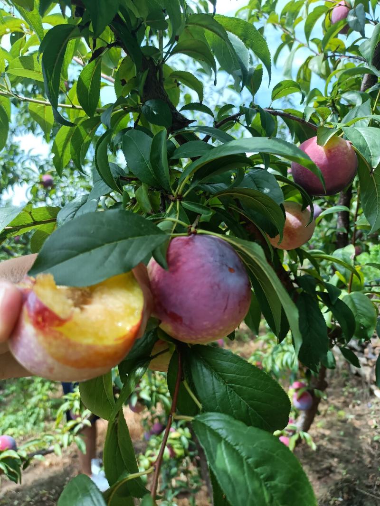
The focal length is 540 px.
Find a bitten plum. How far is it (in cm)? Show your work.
Location: (80, 325)
Endpoints: (10, 350), (150, 299)
Size in the image = sqrt((150 - 10)^2 + (350 - 299)^2) = 149 px
Actual size: about 7.4 cm
Depth = focal length * actual size / size in the image = 540 * 7.4 / 149 = 26.8 cm
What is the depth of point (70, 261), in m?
0.26
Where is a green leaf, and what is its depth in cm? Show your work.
Location: (253, 148)
Endpoints: (185, 168), (305, 153)
Size in the image = sqrt((305 - 185)^2 + (168 - 153)^2) = 121 px
Actual size: about 6.7 cm
Depth = focal length * actual size / size in the image = 540 * 6.7 / 121 = 29.9 cm
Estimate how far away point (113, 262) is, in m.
0.26
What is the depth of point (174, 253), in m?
0.30
